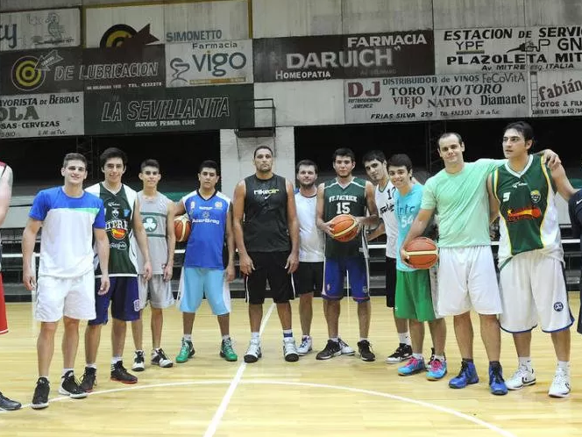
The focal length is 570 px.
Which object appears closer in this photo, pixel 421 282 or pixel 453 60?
pixel 421 282

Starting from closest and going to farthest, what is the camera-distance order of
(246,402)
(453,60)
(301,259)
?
(246,402) → (301,259) → (453,60)

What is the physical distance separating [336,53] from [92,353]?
11.3 meters

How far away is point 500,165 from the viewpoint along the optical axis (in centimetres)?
404

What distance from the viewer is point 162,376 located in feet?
15.0

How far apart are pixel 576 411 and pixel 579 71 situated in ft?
40.6

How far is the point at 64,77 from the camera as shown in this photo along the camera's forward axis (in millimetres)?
14094

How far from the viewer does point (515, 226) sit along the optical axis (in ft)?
12.8

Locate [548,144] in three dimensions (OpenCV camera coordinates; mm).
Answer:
(7337, -2118, 16587)

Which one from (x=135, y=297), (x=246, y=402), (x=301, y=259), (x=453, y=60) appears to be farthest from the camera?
(x=453, y=60)

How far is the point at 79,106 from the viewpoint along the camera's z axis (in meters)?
14.1

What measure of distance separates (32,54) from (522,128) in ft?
44.2

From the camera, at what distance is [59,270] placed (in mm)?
3699

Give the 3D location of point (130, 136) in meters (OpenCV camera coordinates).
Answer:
(-4.56, -2.32, 15.83)

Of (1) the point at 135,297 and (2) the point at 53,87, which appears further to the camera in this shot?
(2) the point at 53,87

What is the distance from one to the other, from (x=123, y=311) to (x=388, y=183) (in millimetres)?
2594

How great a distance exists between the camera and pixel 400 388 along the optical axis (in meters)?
4.13

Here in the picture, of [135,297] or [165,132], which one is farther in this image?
[165,132]

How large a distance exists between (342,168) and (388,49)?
9620 millimetres

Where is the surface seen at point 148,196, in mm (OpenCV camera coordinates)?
(-1307, -205, 5127)

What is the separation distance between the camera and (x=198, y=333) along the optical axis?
6.68m

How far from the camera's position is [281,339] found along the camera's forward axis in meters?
6.19

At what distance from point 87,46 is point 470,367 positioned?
13.0 m
